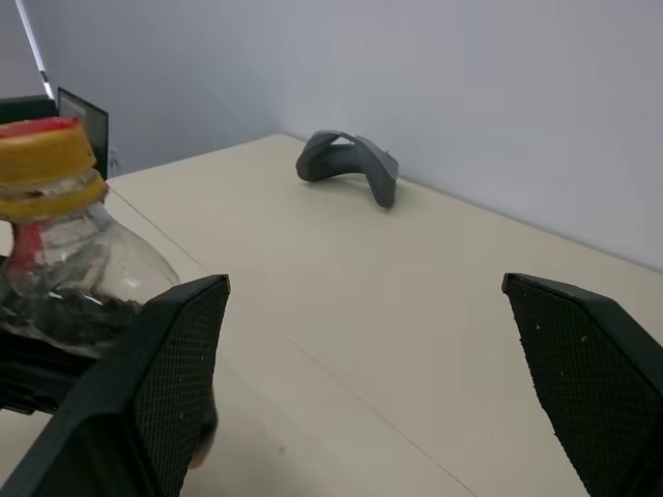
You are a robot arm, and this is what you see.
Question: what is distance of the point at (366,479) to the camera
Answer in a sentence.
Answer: Measured from the camera, the point at (366,479) is 28 cm away.

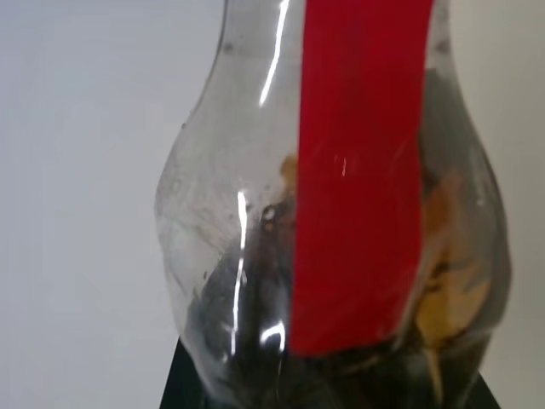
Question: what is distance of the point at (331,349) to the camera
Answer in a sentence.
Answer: Measured from the camera, the point at (331,349) is 6 cm away.

